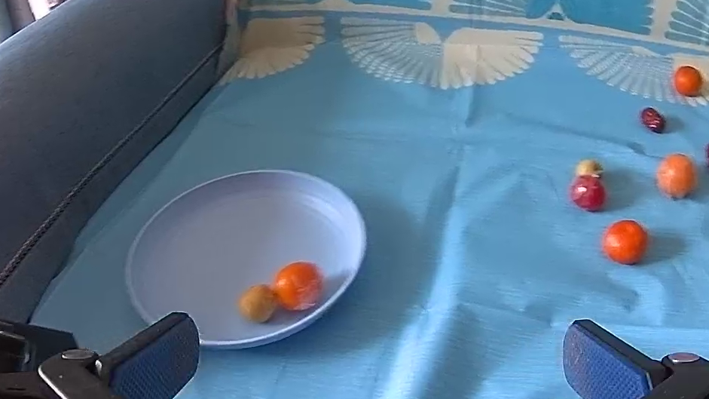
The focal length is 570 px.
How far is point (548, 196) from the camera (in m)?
0.49
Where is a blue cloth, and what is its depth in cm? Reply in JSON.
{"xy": [434, 369], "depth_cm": 35.9}
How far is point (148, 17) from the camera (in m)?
0.62
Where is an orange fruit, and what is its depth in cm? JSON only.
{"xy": [296, 283], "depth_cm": 40.1}
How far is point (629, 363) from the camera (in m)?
0.10
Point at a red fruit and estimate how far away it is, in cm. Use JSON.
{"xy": [589, 195], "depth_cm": 46.5}
